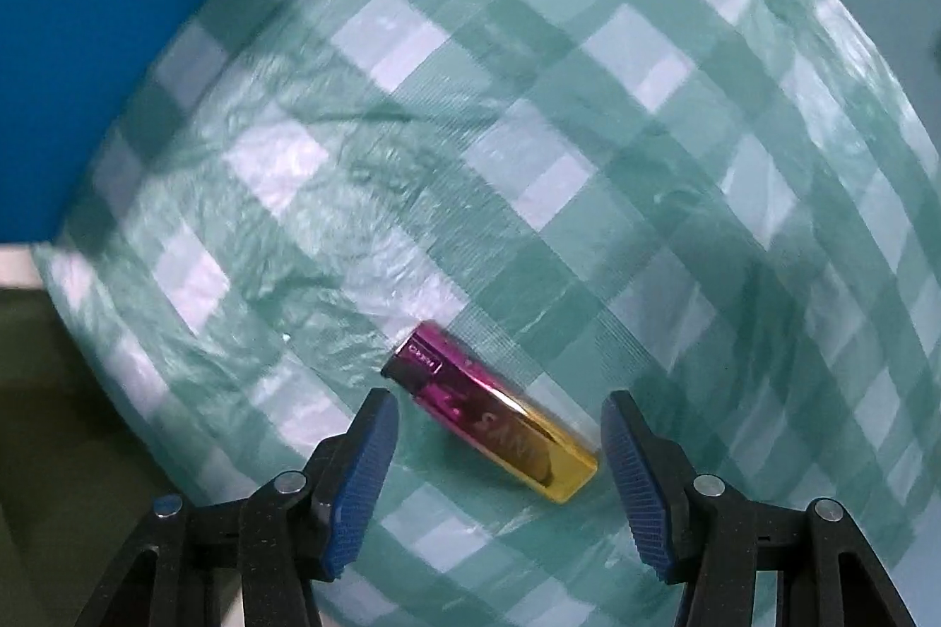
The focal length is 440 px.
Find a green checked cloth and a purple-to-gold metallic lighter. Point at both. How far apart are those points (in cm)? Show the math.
Green checked cloth: pixel (533, 96), depth ≈ 13.7 cm
Purple-to-gold metallic lighter: pixel (451, 386), depth ≈ 13.5 cm
Offset in the image plane ≈ 9.9 cm
Depth offset = 13.7 − 13.5 = 0.2 cm
Straight-line distance = √(offset in the image plane² + depth offset²) = √(9.9² + 0.2²) = 9.9 cm
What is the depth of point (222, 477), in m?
0.15
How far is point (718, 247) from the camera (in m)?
0.14
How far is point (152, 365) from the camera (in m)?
0.14
